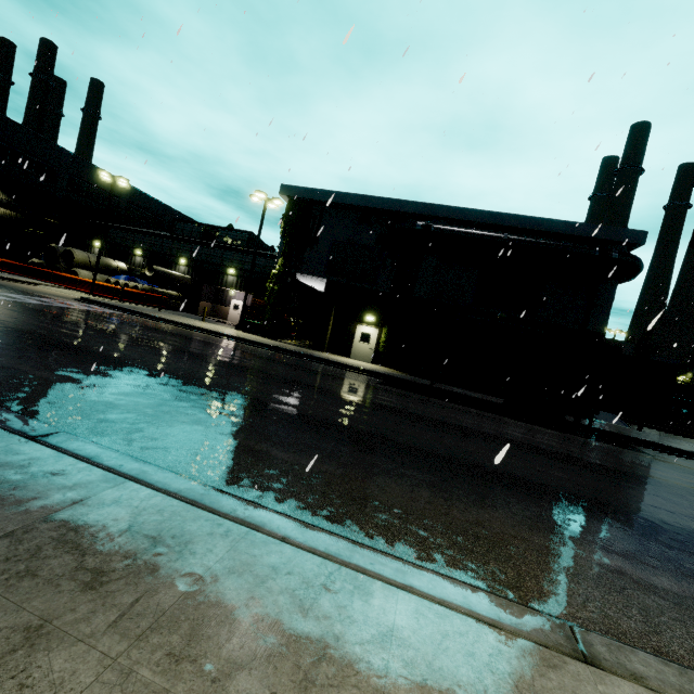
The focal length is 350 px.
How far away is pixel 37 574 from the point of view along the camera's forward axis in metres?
2.01

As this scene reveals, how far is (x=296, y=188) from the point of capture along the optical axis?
23.6 meters

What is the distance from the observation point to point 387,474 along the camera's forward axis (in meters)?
5.42

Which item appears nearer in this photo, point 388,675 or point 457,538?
point 388,675

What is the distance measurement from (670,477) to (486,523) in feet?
31.2

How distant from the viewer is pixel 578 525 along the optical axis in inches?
203

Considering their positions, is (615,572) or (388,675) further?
(615,572)

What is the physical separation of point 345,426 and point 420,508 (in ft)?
10.6

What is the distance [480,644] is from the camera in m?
2.23

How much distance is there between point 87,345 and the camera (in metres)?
9.83

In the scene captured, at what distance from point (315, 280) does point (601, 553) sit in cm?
2354

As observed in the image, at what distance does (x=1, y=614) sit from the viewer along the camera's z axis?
1738mm

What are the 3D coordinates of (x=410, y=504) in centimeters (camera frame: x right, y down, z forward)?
(83, 207, 456)

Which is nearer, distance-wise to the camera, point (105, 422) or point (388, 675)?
point (388, 675)

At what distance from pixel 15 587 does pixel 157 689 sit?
104 cm

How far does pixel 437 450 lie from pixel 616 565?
11.4ft

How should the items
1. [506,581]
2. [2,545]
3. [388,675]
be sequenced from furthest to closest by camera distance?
[506,581]
[2,545]
[388,675]

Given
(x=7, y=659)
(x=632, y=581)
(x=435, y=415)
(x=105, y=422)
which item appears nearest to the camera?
(x=7, y=659)

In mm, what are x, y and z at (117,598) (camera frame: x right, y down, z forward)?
(-1304, 1427, 1973)

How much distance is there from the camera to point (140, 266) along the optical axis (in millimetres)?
39031

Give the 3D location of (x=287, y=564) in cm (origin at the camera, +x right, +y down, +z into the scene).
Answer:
(-44, 160, 255)

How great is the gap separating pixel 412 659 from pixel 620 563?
12.7ft

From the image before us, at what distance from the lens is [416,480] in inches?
214
